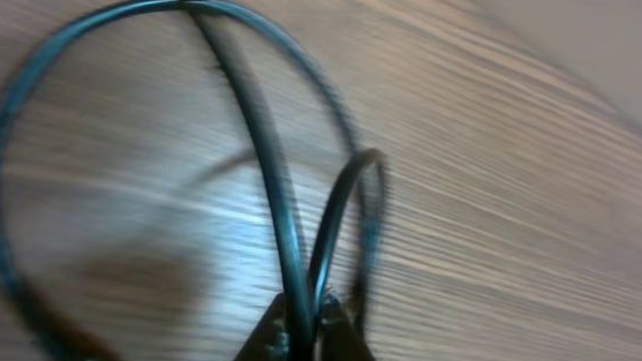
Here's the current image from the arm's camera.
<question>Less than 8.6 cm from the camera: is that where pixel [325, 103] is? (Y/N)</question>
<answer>N</answer>
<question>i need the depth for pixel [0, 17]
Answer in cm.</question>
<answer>about 12.0 cm</answer>
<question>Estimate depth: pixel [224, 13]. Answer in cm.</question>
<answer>about 15.6 cm</answer>
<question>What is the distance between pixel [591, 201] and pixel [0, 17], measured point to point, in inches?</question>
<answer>about 13.8 in</answer>
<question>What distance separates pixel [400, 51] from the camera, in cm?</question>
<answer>about 20.2 cm</answer>
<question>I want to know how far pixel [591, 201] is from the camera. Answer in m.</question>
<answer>about 0.279 m</answer>
